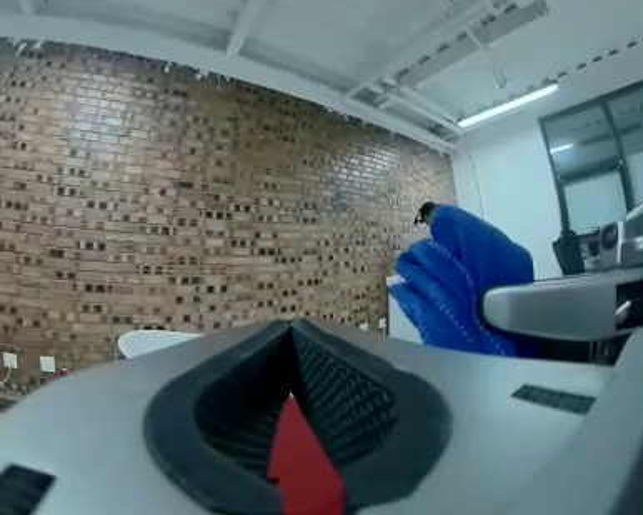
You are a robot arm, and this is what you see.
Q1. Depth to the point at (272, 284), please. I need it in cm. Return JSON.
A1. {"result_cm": 208.1}

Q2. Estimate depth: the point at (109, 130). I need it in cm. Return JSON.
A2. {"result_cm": 128.0}

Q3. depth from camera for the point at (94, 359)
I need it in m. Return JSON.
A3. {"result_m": 1.321}

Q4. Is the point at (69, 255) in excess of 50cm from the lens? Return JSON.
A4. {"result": true}

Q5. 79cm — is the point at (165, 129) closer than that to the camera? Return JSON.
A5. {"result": false}

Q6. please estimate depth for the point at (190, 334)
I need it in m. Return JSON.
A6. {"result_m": 1.656}

